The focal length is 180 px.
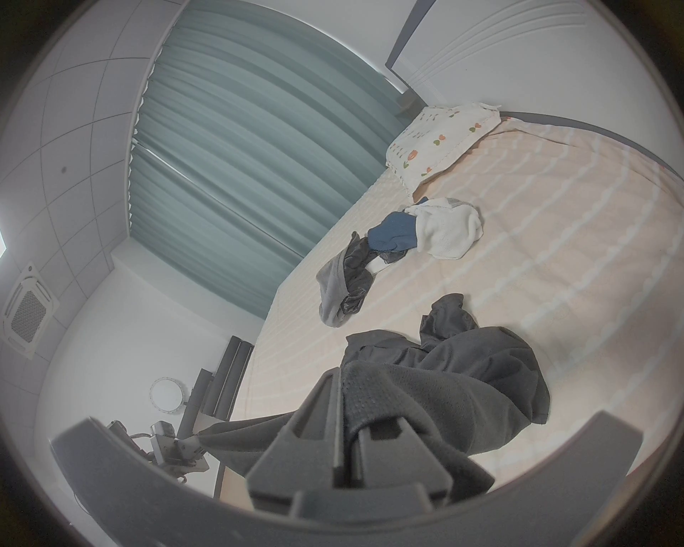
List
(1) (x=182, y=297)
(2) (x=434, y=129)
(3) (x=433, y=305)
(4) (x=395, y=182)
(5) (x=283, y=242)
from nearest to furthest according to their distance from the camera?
(3) (x=433, y=305) < (2) (x=434, y=129) < (4) (x=395, y=182) < (5) (x=283, y=242) < (1) (x=182, y=297)

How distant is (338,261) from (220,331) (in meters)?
2.800

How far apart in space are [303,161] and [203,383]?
2.824 m

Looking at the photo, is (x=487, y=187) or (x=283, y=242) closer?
(x=487, y=187)

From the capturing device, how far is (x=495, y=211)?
30.6 centimetres

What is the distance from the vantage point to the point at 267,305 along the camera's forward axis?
265.2cm

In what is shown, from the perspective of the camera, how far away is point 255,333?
2749mm

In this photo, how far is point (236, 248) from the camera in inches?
77.38

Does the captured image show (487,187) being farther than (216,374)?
No

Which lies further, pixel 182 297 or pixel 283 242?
pixel 182 297

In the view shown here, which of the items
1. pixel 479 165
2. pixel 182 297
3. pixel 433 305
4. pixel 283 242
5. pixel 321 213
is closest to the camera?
pixel 433 305

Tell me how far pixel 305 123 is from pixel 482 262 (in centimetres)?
149.6

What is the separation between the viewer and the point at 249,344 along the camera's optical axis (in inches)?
102.00

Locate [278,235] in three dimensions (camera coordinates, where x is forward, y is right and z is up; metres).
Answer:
(1.817, -0.641, 0.397)

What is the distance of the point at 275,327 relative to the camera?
1.162 metres

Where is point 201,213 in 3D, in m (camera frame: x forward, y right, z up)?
(1.673, -1.544, 0.662)

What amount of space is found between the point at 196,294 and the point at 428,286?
317.7cm

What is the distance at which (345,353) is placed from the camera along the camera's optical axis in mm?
423

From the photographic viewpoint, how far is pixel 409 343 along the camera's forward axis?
315 mm

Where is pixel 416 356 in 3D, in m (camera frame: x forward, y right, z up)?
(0.268, 0.121, -0.132)

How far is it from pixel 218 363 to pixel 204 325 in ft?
2.012

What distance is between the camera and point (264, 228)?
5.799 feet

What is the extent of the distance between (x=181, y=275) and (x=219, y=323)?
3.258ft
